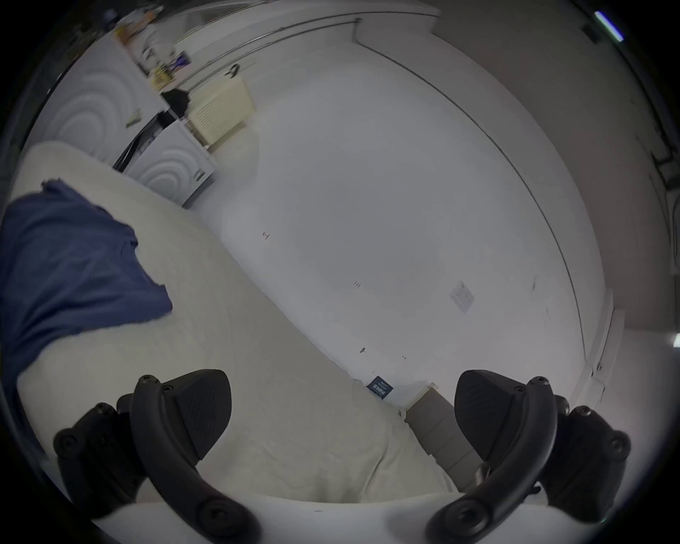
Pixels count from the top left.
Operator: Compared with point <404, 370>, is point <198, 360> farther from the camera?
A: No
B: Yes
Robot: A
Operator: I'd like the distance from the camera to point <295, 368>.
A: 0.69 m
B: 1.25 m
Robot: A
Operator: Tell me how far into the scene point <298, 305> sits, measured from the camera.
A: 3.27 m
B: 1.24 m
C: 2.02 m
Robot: B
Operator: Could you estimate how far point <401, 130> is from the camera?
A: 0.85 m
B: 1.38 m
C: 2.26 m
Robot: B
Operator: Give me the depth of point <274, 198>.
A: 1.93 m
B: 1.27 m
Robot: B
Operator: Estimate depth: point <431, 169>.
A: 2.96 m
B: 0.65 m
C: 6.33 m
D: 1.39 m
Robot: D
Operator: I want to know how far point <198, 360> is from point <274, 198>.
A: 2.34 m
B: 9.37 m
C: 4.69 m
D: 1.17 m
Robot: D
